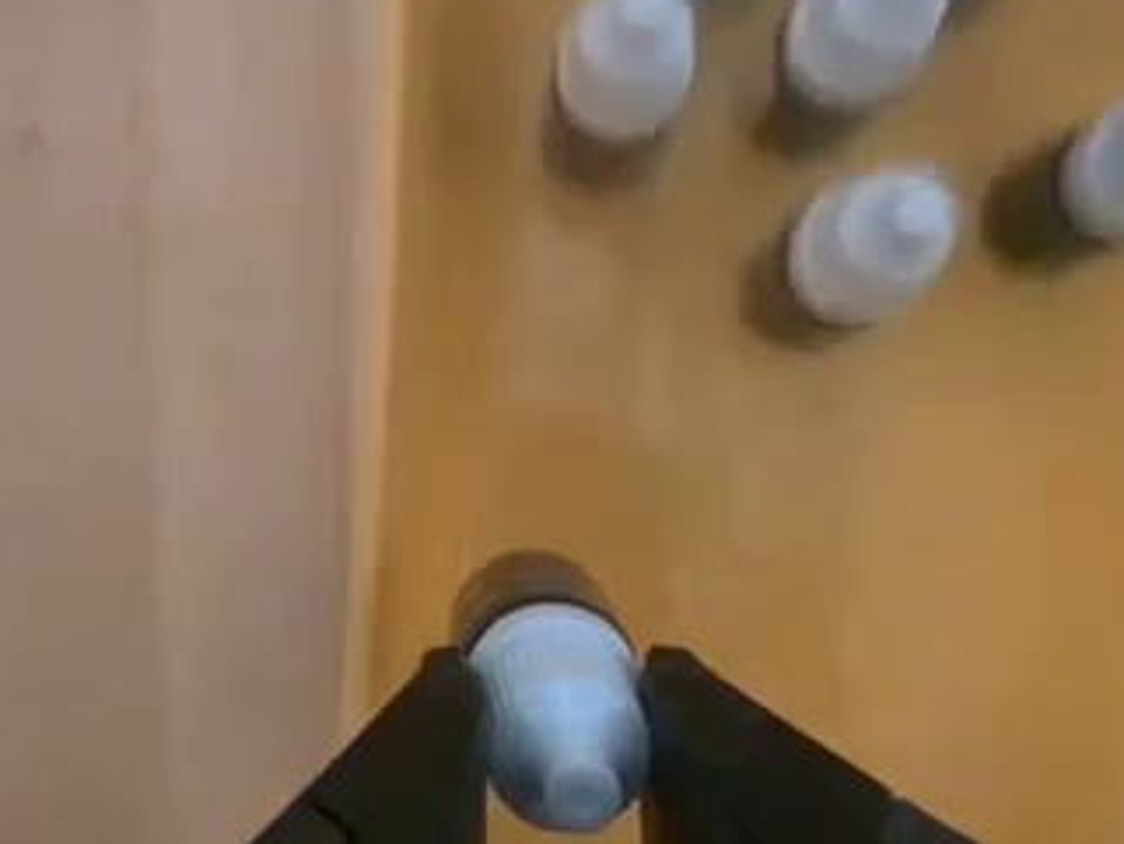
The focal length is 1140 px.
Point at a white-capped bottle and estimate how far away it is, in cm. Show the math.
Pixel: (877, 229)
Endpoints: (793, 285), (956, 204)
Size in pixels = sqrt((956 - 793)^2 + (285 - 204)^2) = 182 px
True size ≈ 2.3 cm
Distance = focal length * true size / size in pixels = 1140 * 2.3 / 182 = 14.4 cm
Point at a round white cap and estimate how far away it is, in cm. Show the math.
Pixel: (628, 36)
Endpoints: (572, 19), (691, 79)
Size in pixels = sqrt((691 - 572)^2 + (79 - 19)^2) = 133 px
True size ≈ 1.7 cm
Distance = focal length * true size / size in pixels = 1140 * 1.7 / 133 = 14.6 cm
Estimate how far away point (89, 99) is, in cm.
18.0
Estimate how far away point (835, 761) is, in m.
0.079
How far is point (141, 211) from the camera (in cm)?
18.0
